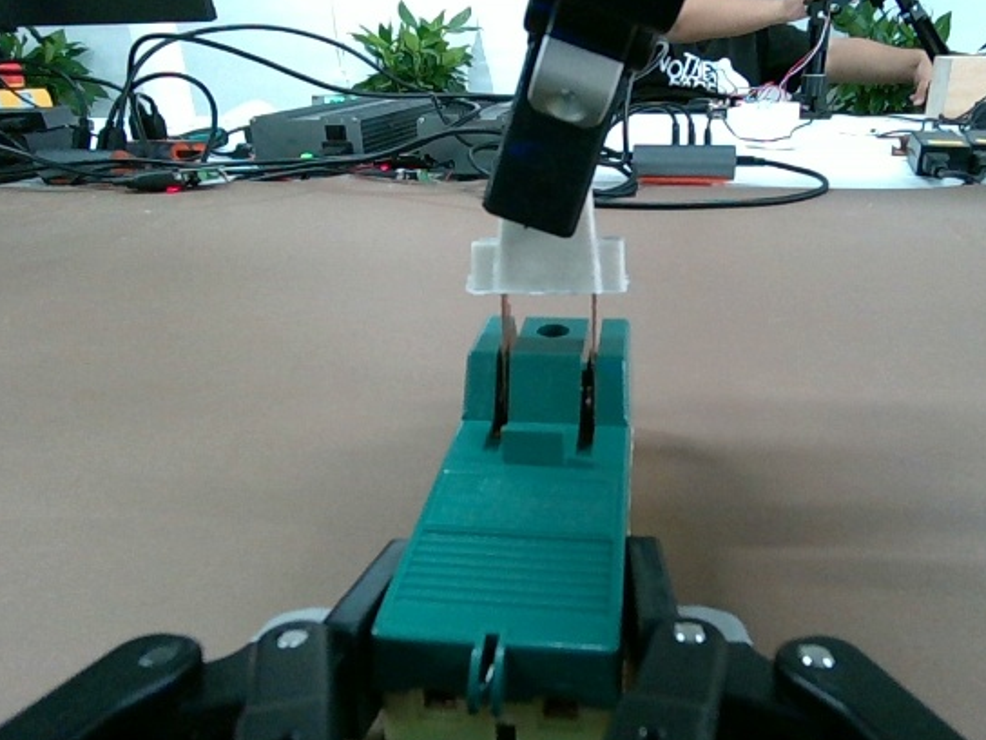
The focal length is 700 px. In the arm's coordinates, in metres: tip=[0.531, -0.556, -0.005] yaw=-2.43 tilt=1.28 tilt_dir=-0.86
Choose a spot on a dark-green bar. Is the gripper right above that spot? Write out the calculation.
Dark-green bar: pixel (519, 526)
Spot straight below the gripper: (533, 602)
Gap right in the image: about -0.001 m
Gap up in the image: about -0.011 m (measured in the arm's xy plane; from this camera angle, the point appears above the landing spot)
Image right, in the arm's axes = (cos(yaw), sin(yaw)) = (cos(-2.43), sin(-2.43)) = (-0.757, -0.653)
Image up, in the arm's axes = (-sin(yaw), cos(yaw)) = (0.653, -0.757)
Move = gap right * image right + gap up * image up = -0.001 * (-0.757, -0.653) + (-0.011) * (0.653, -0.757) = (-0.006, 0.009) m
New position = tip + move = (0.531, -0.556) + (-0.006, 0.009) = (0.525, -0.547) m
Length of the move = sqrt((-0.006)^2 + 0.009^2) = 0.011 m
Lined up (within 0.02 m)? 0.011 < 0.02, so yes
